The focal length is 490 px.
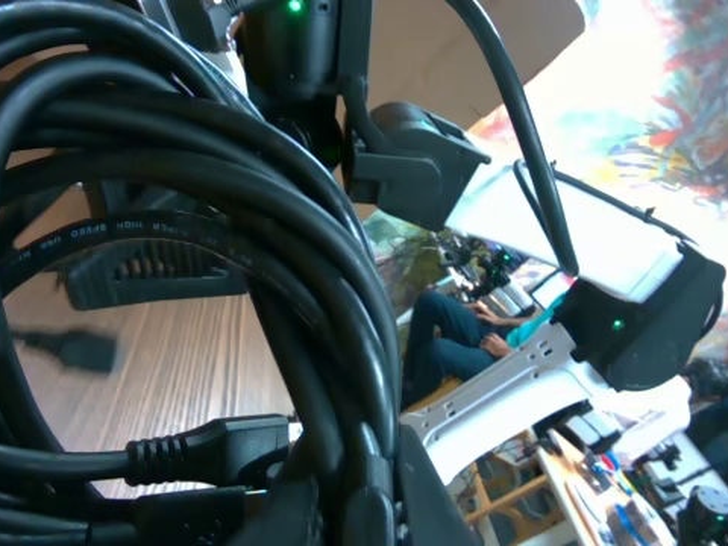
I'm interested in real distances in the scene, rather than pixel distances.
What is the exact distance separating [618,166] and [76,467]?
2835 millimetres

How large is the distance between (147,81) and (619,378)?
39.8cm

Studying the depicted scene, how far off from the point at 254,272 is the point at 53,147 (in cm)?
4.7

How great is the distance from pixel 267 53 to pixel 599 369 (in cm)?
33.7

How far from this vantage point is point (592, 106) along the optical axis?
2334mm

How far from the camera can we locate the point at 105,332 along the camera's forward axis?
1.632 ft

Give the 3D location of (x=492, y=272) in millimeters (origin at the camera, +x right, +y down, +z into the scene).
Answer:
(583, -3, 2243)

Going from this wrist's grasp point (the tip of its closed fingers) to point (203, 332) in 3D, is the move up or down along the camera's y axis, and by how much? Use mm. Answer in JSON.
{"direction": "down", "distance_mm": 42}

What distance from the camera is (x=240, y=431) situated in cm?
11.2

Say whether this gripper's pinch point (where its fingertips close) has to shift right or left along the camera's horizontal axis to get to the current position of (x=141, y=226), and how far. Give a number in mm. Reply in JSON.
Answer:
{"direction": "left", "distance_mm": 42}

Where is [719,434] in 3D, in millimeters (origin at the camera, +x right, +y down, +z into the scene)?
(2393, 1088, 3286)

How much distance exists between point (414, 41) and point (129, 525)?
0.783 metres

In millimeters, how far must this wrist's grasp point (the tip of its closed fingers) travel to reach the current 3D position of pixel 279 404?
584

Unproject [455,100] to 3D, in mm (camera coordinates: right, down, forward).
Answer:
(156, -291, 834)

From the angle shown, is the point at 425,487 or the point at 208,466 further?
the point at 208,466

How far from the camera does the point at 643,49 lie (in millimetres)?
2208

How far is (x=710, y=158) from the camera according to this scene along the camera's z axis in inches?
99.58

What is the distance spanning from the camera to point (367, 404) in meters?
0.085

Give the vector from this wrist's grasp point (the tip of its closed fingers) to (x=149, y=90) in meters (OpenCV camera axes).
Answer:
(-0.042, -0.071, 0.004)

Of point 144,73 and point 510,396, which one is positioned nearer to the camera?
point 144,73

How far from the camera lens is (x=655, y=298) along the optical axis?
0.363 metres

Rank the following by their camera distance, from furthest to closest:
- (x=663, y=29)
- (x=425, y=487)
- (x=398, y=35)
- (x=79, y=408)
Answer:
(x=663, y=29)
(x=398, y=35)
(x=79, y=408)
(x=425, y=487)

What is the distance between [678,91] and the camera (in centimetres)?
232.5

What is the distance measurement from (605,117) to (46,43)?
2679mm

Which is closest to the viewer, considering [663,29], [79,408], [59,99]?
[59,99]

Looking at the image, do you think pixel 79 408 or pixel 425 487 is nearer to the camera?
pixel 425 487

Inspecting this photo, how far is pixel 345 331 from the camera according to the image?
0.288 ft
